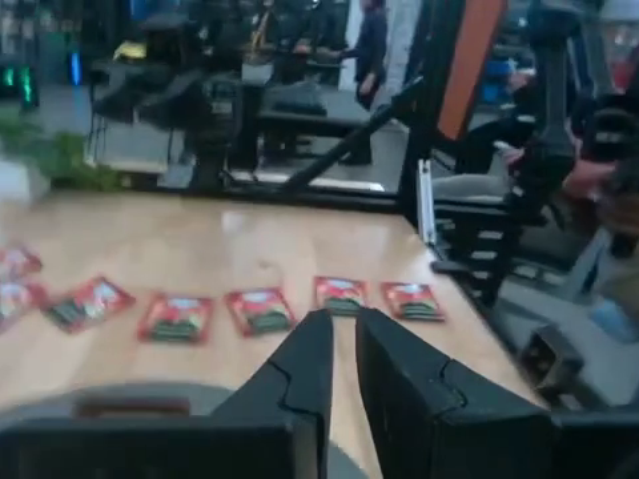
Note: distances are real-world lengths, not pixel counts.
How much is the distance from pixel 357,451 to pixel 81,289?
=> 334 mm
How far apart, point to point, are pixel 276,177 and pixel 334,281?
=> 337 mm
Give me the range from the camera to pixel 334,281.
=> 555 mm
Let me know whether pixel 435,321 is farther from the camera than 300 mm.
=> yes
what's the real distance pixel 340,310 to pixel 435,321
=> 115 mm
If you measured from the camera, would pixel 611,455 or pixel 340,310 be closer?
=> pixel 611,455
Check which of pixel 81,289 and pixel 276,177 is farther from the camera.
=> pixel 276,177
